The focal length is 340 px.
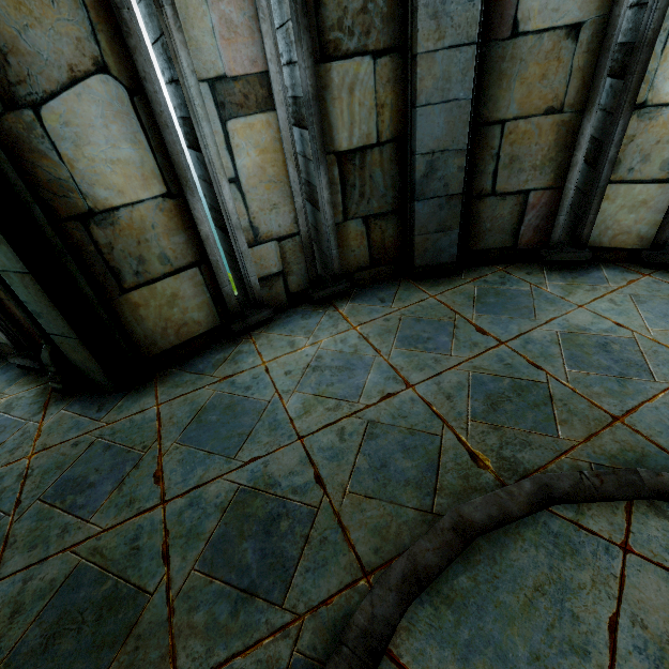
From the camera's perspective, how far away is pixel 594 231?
358 cm

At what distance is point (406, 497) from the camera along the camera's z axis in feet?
6.59

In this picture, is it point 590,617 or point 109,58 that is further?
point 109,58

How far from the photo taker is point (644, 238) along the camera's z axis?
11.4ft

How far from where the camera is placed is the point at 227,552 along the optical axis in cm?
189

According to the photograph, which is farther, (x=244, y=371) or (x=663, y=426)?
(x=244, y=371)

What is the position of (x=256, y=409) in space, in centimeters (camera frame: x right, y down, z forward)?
(-62, 59, 270)

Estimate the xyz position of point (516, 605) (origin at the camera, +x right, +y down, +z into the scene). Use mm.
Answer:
(828, 1233, 1558)

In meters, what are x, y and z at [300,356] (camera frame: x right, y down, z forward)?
(-0.31, 0.21, 3.13)

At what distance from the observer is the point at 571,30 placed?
2.72 metres

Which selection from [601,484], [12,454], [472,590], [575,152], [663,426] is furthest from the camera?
[575,152]

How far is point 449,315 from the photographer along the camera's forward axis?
334 centimetres

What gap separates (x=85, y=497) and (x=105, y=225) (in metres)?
1.90

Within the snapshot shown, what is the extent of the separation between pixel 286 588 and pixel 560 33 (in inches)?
170

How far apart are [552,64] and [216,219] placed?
3179 millimetres

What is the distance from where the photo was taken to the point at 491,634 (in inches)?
58.7

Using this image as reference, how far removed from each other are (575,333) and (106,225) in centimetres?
381

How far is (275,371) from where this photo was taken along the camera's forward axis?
9.88 ft

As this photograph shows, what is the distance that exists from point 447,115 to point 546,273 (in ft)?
6.37

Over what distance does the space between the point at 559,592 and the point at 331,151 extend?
3.38m

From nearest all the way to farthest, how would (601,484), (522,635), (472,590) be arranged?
(522,635) < (472,590) < (601,484)

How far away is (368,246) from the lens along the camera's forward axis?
3.72 metres
